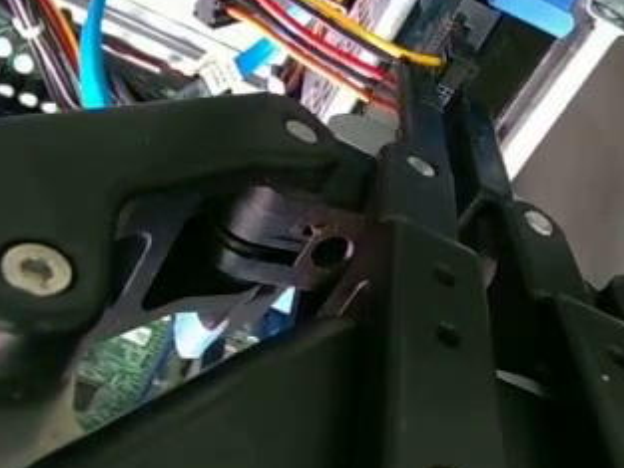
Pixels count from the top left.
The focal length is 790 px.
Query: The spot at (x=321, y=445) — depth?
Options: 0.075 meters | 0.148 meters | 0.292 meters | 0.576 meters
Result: 0.075 meters
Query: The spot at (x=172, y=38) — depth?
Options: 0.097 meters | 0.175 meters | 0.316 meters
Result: 0.316 meters
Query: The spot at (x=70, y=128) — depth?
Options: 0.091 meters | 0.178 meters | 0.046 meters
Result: 0.091 meters
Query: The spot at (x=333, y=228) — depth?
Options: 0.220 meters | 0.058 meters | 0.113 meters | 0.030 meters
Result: 0.113 meters
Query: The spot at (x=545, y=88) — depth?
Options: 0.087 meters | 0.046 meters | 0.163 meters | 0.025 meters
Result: 0.163 meters
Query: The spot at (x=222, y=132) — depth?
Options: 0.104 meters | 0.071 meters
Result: 0.104 meters
